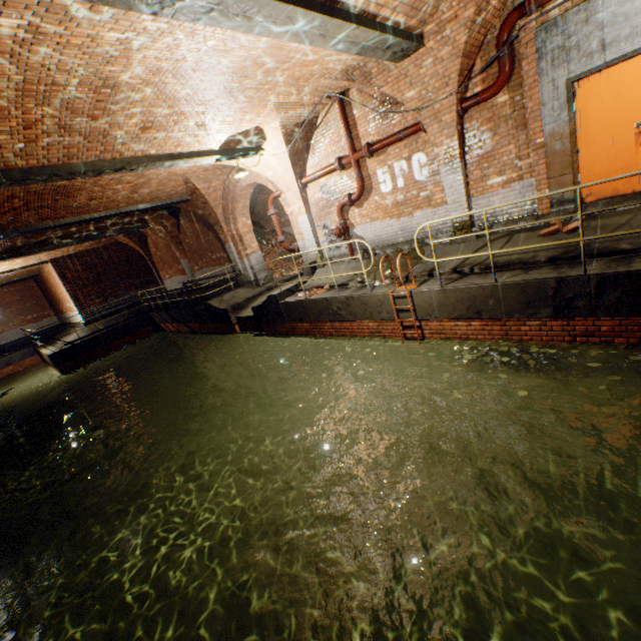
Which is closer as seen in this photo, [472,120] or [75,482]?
[472,120]

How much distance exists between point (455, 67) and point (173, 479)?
1476cm

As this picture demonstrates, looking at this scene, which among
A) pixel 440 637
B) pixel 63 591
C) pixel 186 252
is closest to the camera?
pixel 440 637

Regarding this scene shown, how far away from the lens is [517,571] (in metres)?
5.95

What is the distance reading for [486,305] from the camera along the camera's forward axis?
19.7 feet

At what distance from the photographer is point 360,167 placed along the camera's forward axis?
8867 millimetres

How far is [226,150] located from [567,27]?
24.2ft

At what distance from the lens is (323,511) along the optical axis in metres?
8.66

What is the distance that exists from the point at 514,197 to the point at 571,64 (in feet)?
7.41

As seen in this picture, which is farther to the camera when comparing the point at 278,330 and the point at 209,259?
the point at 209,259

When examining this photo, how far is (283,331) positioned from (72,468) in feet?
42.2

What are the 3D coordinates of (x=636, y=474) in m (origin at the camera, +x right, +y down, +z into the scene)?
(5.55, 2.70, 5.62)

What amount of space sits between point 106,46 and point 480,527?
1015 centimetres

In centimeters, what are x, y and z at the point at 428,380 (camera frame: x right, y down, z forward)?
(251, 139, 747)

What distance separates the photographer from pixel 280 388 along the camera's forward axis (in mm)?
12977

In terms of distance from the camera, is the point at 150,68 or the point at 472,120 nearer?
the point at 150,68

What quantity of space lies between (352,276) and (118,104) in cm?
640

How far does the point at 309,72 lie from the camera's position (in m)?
6.39

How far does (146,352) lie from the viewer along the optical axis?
18.7 metres

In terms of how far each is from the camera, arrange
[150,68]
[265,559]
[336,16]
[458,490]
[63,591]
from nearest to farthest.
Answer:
[336,16] → [150,68] → [458,490] → [265,559] → [63,591]

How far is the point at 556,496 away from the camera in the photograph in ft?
21.1

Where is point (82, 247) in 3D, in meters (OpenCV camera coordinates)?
(-13.41, -4.09, 18.06)

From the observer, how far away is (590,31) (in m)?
5.24
